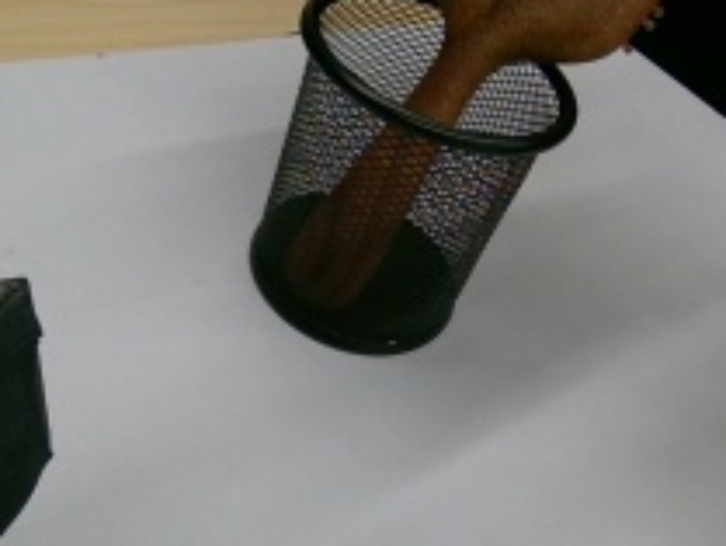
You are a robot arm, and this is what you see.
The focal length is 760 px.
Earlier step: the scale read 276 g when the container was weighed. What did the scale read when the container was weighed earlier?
The scale read 276 g.
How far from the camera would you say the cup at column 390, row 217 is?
23.4 centimetres.
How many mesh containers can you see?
There is one mesh container.
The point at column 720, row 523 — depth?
26.9 centimetres.
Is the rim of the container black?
Yes, it's black.
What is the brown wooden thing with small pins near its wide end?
It looks like a wooden hairbrush.
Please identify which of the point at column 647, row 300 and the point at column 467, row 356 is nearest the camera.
The point at column 467, row 356.
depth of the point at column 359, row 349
27.3 centimetres.
